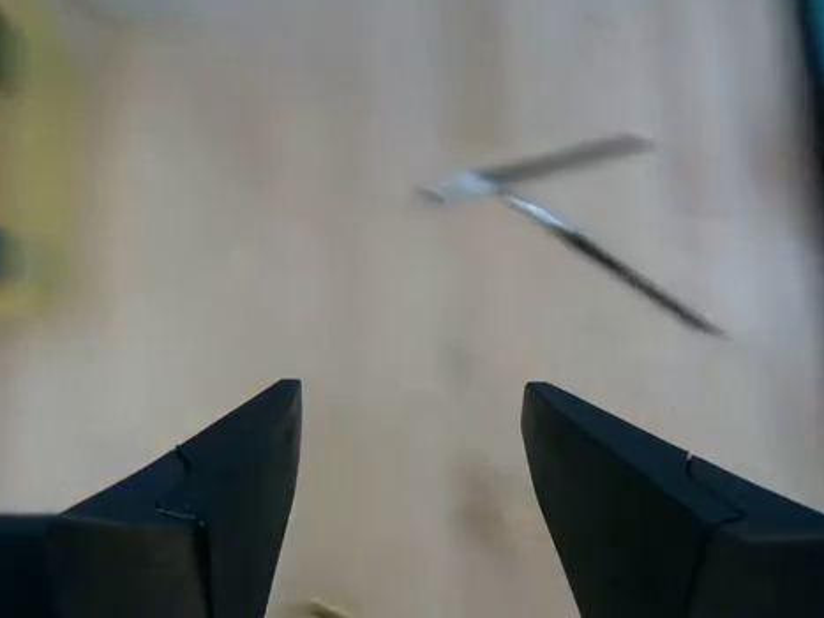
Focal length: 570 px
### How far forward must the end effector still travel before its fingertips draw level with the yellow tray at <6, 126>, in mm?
approximately 245 millimeters

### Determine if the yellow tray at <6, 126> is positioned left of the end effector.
yes

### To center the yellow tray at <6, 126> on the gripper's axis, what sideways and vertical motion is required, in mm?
214 millimeters left; 41 millimeters up

